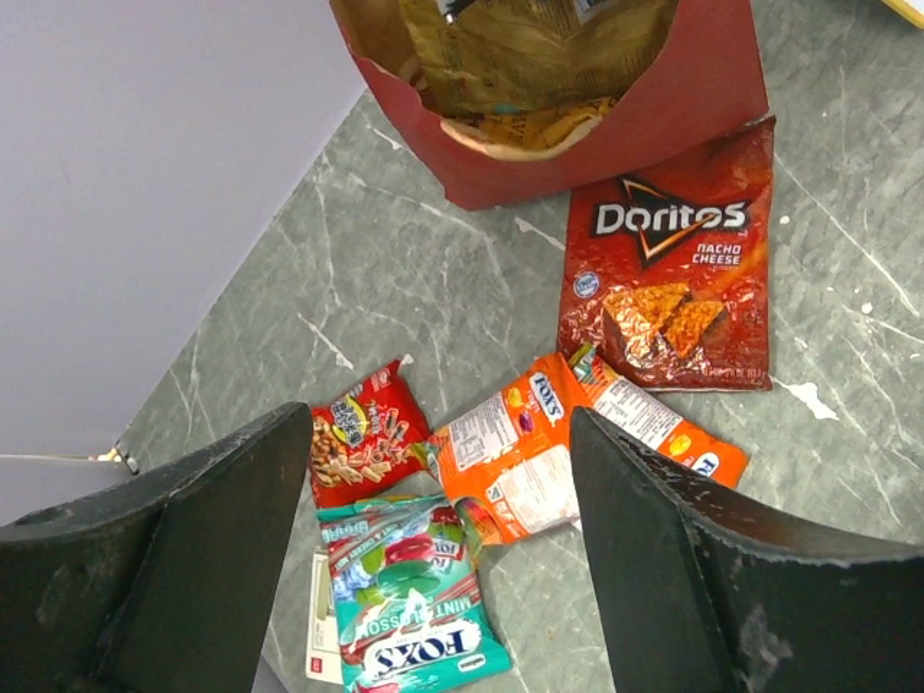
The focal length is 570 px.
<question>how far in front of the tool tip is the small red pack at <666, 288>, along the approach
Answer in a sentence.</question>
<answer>Moving straight along its axis, the tool tip reaches the level of the small red pack at <666, 288> after 26.6 centimeters.</answer>
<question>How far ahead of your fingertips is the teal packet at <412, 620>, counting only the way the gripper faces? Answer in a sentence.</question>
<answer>Only counting the approach direction, the teal packet at <412, 620> is forward of the fingertip plane by 4.8 centimeters.</answer>
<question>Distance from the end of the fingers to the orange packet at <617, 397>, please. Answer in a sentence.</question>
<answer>Distance from the claw tips to the orange packet at <617, 397> is estimated at 33.5 centimeters.</answer>
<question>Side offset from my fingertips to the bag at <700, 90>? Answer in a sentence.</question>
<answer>Measured sideways from the fingers, the position of the bag at <700, 90> is 15.9 centimeters to the right.</answer>
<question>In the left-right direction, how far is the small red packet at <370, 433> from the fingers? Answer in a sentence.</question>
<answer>The lateral offset of the small red packet at <370, 433> from the gripper fingertips is 9.1 centimeters to the left.</answer>
